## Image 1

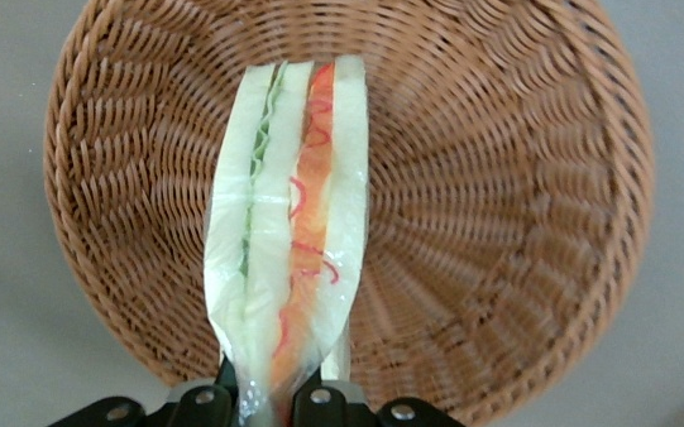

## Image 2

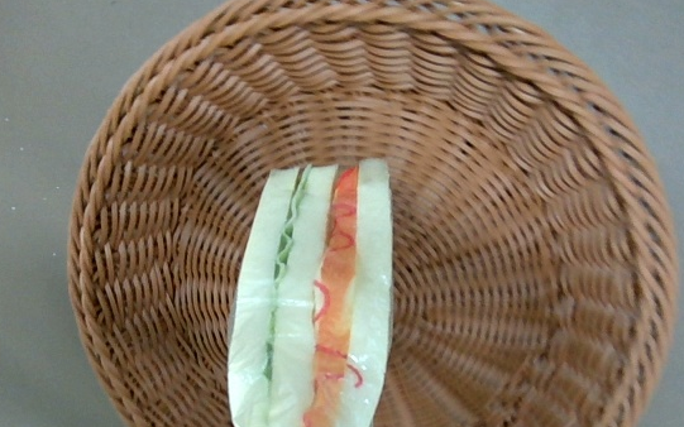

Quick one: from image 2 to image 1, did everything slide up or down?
Up.
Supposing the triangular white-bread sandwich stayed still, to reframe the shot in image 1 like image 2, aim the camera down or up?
Up.
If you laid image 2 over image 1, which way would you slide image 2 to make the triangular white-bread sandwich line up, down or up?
Up.
